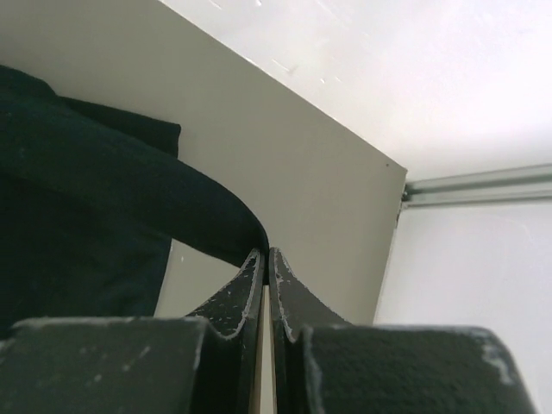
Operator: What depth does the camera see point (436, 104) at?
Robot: 0.303 meters
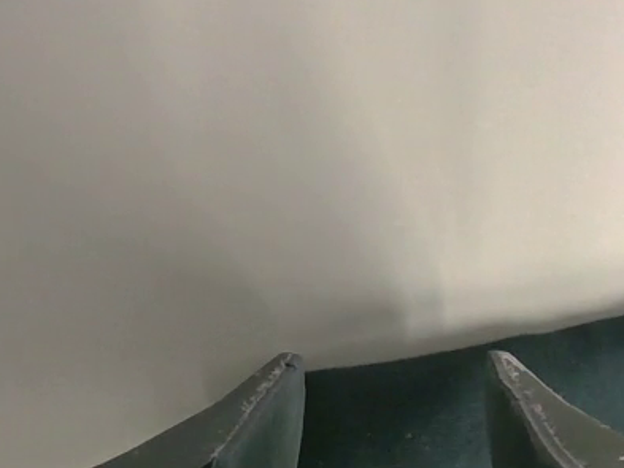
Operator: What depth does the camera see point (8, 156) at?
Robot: 0.130 meters
